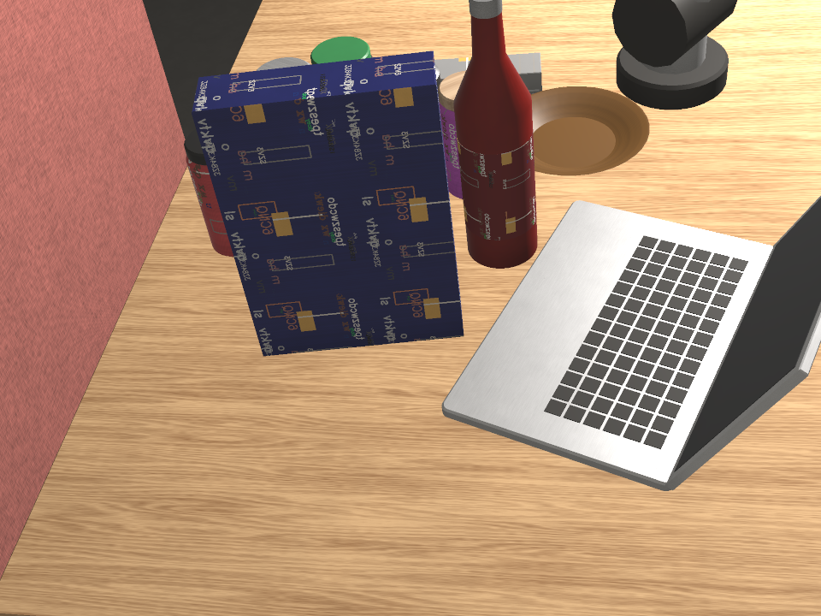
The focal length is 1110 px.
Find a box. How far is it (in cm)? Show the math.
Position in the image: (335, 200)
Edge pixels: (223, 218), (448, 193)
Size in pixels = sqrt((448 - 223)**2 + (218 - 193)**2) = 226 px
Actual size ~ 20.4 cm
Depth = focal length * actual size / size in pixels = 1110 * 20.4 / 226 = 100.2 cm
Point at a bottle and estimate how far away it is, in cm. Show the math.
Position in the image: (495, 147)
Edge pixels: (456, 135), (532, 132)
Size in pixels = sqrt((532 - 456)**2 + (135 - 132)**2) = 76 px
Actual size ~ 7.3 cm
Depth = focal length * actual size / size in pixels = 1110 * 7.3 / 76 = 106.6 cm
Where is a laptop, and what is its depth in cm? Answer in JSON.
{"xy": [646, 342], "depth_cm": 106.7}
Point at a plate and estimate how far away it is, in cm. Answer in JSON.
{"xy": [585, 130], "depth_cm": 133.4}
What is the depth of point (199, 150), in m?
1.149
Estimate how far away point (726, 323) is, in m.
1.073
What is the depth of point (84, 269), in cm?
156.6
